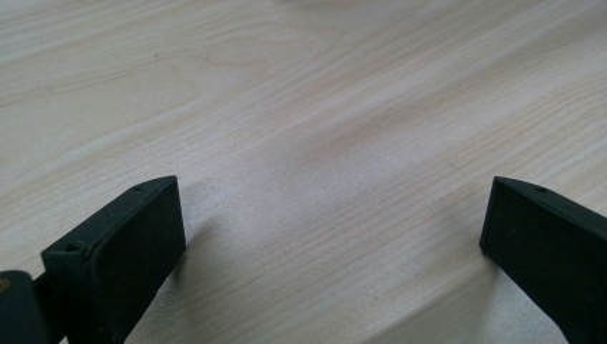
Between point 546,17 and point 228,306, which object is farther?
point 546,17

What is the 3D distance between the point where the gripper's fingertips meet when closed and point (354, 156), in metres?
0.02

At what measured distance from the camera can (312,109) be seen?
0.405ft

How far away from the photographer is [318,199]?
107 millimetres

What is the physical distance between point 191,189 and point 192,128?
0.03 meters

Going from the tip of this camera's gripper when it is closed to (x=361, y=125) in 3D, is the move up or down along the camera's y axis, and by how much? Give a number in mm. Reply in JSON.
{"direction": "up", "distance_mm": 25}

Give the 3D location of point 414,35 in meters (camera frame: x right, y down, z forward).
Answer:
(0.050, -0.062, 0.140)

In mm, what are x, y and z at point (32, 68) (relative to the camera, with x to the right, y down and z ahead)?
(-120, -46, 136)

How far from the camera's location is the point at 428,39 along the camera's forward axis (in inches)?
5.46

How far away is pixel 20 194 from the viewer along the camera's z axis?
110mm

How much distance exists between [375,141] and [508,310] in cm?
6.7

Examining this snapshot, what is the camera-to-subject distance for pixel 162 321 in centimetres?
9.1

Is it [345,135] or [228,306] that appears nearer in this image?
[228,306]

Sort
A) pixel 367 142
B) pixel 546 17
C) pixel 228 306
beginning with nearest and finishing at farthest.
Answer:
1. pixel 228 306
2. pixel 367 142
3. pixel 546 17

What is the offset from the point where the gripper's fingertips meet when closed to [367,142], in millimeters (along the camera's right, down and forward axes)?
(14, -18, 3)

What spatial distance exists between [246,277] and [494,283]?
0.248 ft

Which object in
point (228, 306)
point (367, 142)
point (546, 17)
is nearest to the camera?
point (228, 306)

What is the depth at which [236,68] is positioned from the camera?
0.13 m

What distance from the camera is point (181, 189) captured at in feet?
0.36

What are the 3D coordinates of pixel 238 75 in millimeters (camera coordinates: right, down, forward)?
(-28, -41, 132)

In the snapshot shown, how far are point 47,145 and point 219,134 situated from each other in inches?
2.62

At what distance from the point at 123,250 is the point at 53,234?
0.06 metres

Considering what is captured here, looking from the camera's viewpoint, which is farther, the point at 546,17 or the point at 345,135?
the point at 546,17

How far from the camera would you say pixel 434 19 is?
0.474 ft

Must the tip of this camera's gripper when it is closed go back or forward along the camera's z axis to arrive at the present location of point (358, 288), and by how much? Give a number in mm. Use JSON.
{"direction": "back", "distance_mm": 19}

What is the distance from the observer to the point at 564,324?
0.07 meters

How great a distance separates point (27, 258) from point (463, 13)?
20.0cm
